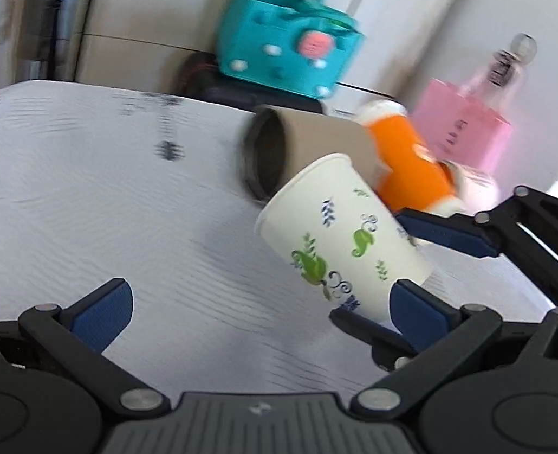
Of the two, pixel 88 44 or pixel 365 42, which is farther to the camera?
pixel 365 42

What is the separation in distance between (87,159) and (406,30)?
114.4 cm

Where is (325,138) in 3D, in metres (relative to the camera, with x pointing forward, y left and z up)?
(0.295, -0.035, 0.065)

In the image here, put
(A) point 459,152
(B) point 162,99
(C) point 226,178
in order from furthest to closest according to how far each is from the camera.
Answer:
(A) point 459,152
(B) point 162,99
(C) point 226,178

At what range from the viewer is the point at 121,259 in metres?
0.228

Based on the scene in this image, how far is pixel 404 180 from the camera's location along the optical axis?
1.199 feet

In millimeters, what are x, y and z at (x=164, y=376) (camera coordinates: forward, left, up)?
(192, 57, -77)

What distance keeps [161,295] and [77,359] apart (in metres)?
0.157

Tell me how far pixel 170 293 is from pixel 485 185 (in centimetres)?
38.4

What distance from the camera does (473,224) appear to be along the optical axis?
182mm

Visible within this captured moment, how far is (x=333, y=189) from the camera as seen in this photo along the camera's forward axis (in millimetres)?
188

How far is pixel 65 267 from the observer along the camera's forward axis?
0.675 feet

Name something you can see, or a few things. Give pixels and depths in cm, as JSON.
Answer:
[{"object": "orange cup", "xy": [408, 162], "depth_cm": 36.7}, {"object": "pink bag", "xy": [462, 123], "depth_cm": 100.6}, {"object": "teal bag", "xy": [285, 53], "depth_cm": 81.4}]

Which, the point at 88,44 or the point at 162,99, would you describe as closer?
the point at 162,99

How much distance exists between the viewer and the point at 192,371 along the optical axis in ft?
0.659

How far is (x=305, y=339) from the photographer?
0.248 meters

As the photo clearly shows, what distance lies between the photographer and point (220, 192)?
1.015 ft

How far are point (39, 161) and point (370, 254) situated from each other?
0.225 m
